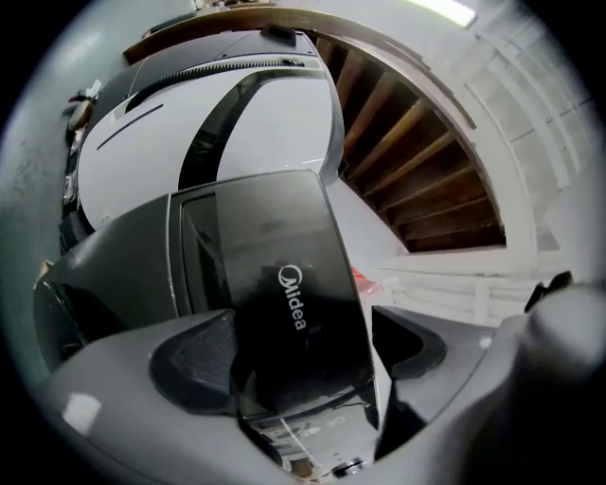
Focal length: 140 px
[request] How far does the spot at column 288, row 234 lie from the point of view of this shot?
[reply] 10.4 centimeters
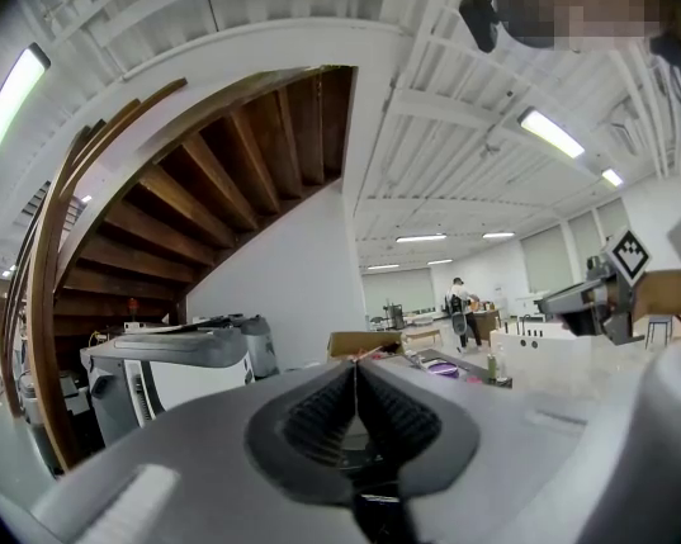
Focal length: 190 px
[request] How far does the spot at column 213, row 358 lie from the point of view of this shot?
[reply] 55.3 centimeters
